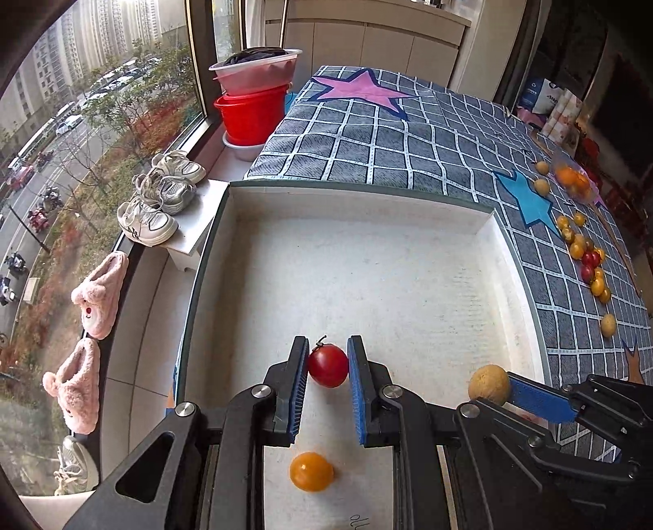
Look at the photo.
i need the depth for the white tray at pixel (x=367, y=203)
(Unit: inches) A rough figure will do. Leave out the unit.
7

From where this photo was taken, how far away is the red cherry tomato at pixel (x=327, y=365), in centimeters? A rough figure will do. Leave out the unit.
11

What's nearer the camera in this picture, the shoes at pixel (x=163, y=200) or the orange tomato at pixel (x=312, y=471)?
orange tomato

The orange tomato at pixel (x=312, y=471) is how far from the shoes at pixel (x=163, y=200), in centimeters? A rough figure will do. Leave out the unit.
74

